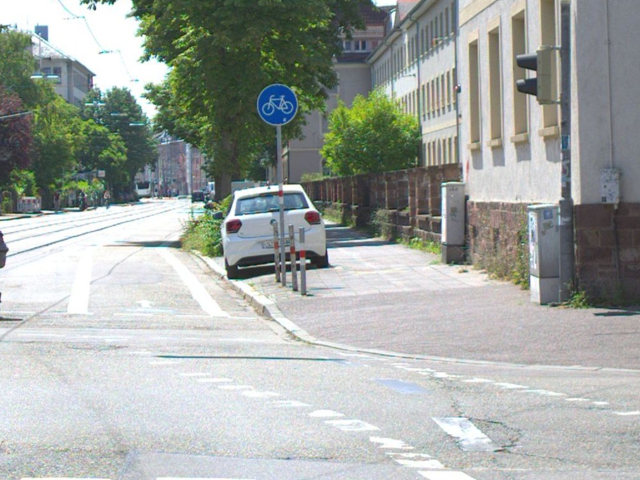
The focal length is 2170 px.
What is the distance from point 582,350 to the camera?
2032cm

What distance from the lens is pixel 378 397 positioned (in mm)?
15623

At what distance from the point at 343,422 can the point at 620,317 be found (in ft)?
29.3

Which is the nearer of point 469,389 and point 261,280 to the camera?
point 469,389

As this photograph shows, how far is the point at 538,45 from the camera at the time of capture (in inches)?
1128

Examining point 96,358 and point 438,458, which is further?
point 96,358

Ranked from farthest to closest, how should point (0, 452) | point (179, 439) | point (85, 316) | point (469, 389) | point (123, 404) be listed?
point (85, 316) > point (469, 389) > point (123, 404) > point (179, 439) > point (0, 452)

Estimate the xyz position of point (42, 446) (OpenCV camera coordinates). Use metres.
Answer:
(-1.61, 1.19, 12.51)

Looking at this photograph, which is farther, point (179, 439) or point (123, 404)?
point (123, 404)

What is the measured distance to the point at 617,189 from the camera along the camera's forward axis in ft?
76.5

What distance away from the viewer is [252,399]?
50.5ft

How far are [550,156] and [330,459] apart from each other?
15.3 meters

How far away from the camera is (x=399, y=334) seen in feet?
74.3

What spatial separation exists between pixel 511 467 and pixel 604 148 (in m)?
11.7

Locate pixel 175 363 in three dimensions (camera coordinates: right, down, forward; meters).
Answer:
(-1.26, 1.07, 18.89)

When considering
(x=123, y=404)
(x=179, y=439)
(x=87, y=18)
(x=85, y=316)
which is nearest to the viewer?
(x=179, y=439)

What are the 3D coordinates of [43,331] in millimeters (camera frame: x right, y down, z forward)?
(-2925, 963, 22912)

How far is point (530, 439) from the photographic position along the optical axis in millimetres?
13334

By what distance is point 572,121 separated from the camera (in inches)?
1024

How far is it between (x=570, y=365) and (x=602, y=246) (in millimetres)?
4271

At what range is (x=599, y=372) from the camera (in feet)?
61.2

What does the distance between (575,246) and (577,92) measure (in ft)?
9.24

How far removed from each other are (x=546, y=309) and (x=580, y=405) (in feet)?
27.5
